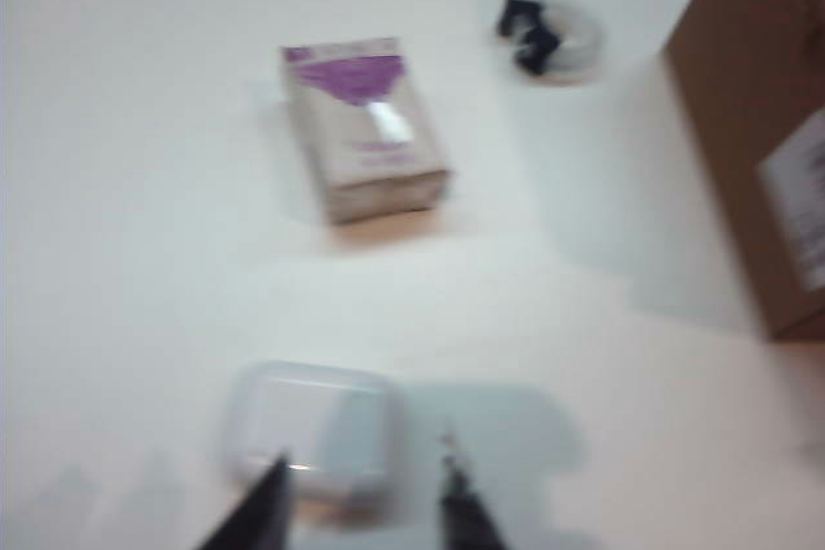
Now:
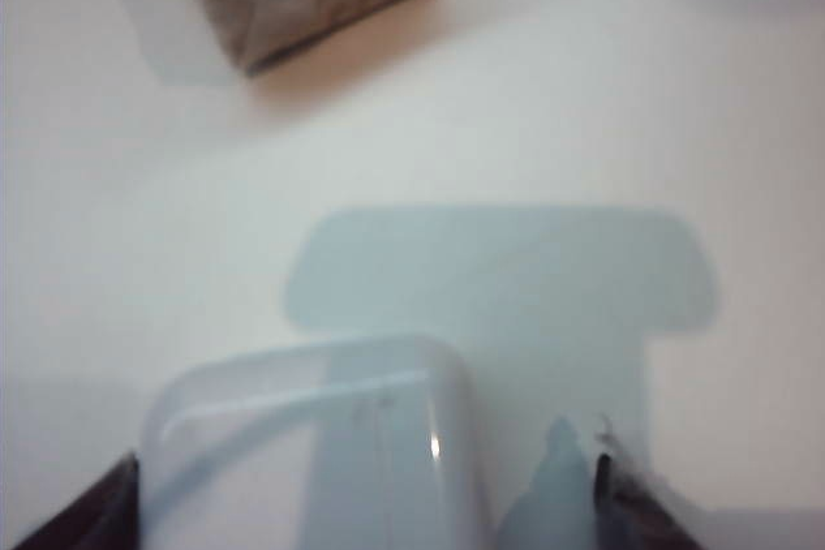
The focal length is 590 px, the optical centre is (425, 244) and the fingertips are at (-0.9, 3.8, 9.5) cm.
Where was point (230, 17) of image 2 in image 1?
[334, 202]
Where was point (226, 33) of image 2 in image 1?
[328, 208]
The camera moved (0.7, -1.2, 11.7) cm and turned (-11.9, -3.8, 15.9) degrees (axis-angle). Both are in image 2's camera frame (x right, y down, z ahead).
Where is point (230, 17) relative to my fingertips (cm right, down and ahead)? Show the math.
Match in image 1: (334, 202)
Lens distortion: small
Without the rotation = (334, 202) rotated by (11.9, 3.8, -15.9) degrees = (346, 100)
Shift in x = 346 - 230 = 116 px
Pixels from centre = 346 - 425 = -79 px
Depth = (focal length * move right - pixels from centre * move ahead) / shift = (590 * 0.7 - (-79) * 11.7) / 116 = (413 - (-924.3)) / 116 = 1337.3 / 116 = 11.5 cm
Right of the camera = (x - centre x) * depth / focal length = (230 - 425) * 11.5 / 590 = -3.8 cm
Down from the camera = (y - centre y) * depth / focal length = (17 - 244) * 11.5 / 590 = -4.4 cm
From the fingertips = (right, down, depth) - fingertips = (-3.8, -4.4, 11.5) - (-0.9, 3.8, 9.5) = (-2.9, -8.2, 2.0) cm
Between the fingers? no
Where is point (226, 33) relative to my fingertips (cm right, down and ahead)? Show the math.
Match in image 1: (328, 208)
Lens distortion: small
Without the rotation = (328, 208) rotated by (11.9, 3.8, -15.9) degrees = (342, 108)
Shift in x = 342 - 226 = 116 px
Pixels from centre = 342 - 425 = -83 px
Depth = (focal length * move right - pixels from centre * move ahead) / shift = (590 * 0.7 - (-83) * 11.7) / 116 = (413 - (-971.1)) / 116 = 1384.1 / 116 = 11.9 cm
Right of the camera = (x - centre x) * depth / focal length = (226 - 425) * 11.9 / 590 = -4.0 cm
Down from the camera = (y - centre y) * depth / focal length = (33 - 244) * 11.9 / 590 = -4.3 cm
From the fingertips = (right, down, depth) - fingertips = (-4.0, -4.3, 11.9) - (-0.9, 3.8, 9.5) = (-3.1, -8.1, 2.4) cm
Between the fingers? no
